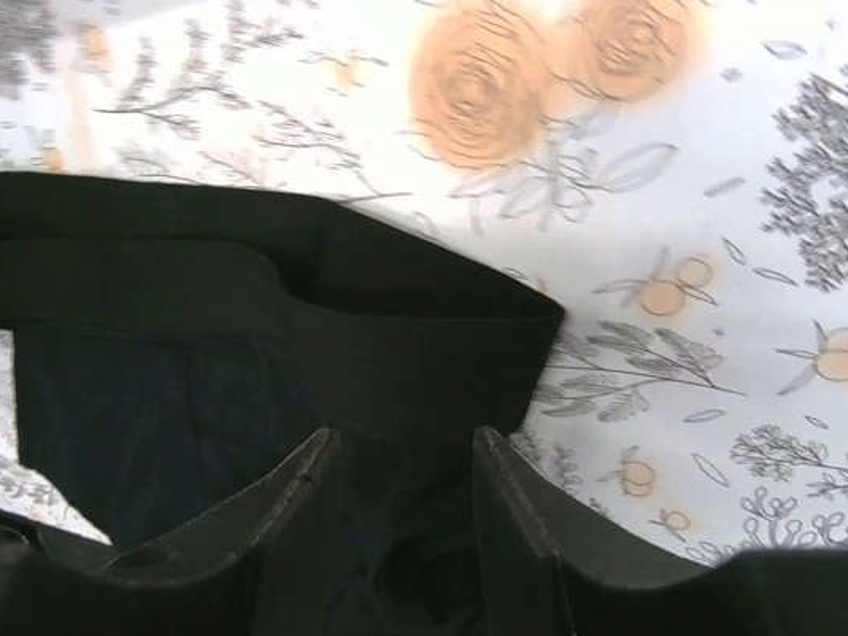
Question: Sideways adjustment for the black fabric at (197, 326)? In centimeters, please. No need to be exact.
Answer: 9 cm left.

Question: Still short of the black fabric at (197, 326) after the jaws advance 20 cm straight ahead? Write 1 for yes and 0 for no.
Answer: 0

